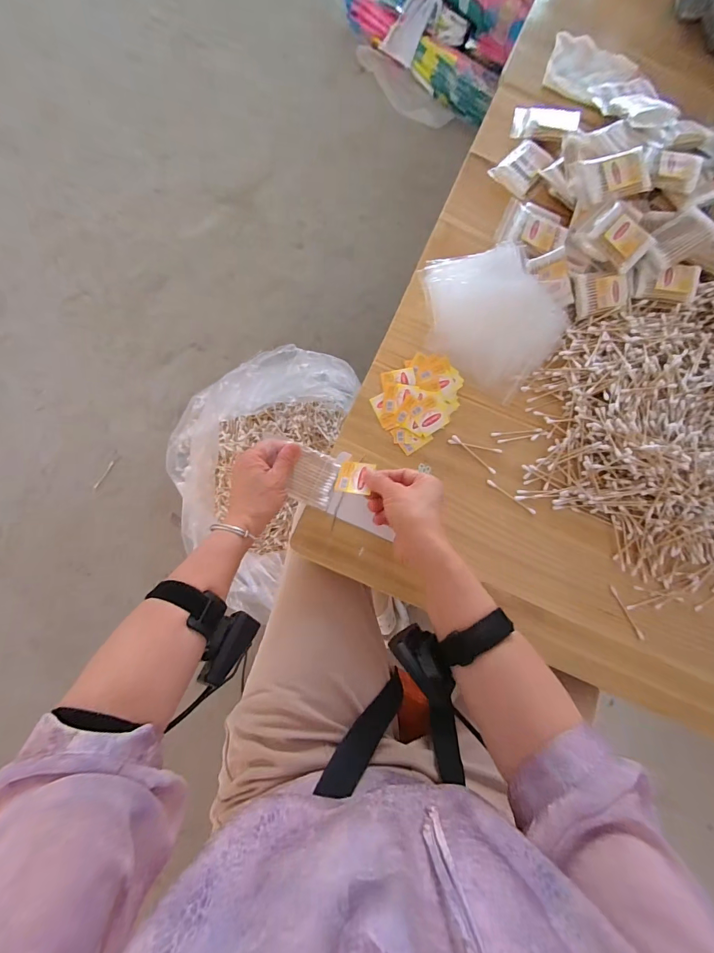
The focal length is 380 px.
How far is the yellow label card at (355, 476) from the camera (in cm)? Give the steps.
Edges: (334, 487), (370, 493)
Physical size ≈ 4.2 cm
Size in pixels = √((370 - 334)² + (493 - 487)²) = 36 px
Depth = focal length · physical size / size in pixels = 380 · 4.2 / 36 = 44.3 cm
